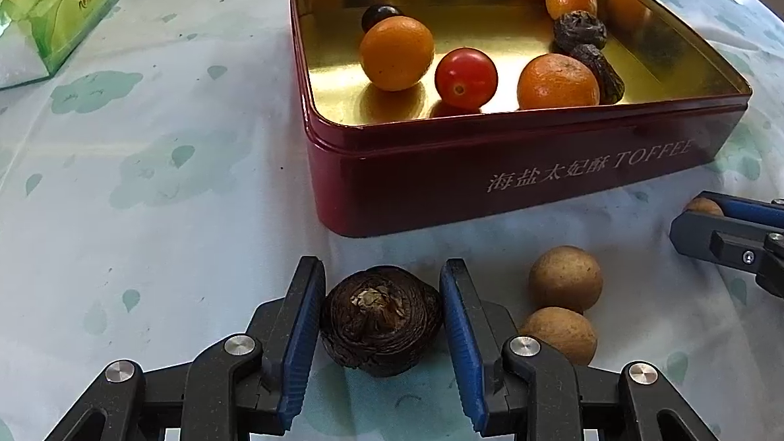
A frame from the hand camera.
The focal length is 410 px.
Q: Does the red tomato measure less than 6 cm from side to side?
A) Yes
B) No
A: A
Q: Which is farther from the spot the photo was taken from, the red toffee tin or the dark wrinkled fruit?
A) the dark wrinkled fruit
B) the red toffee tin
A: B
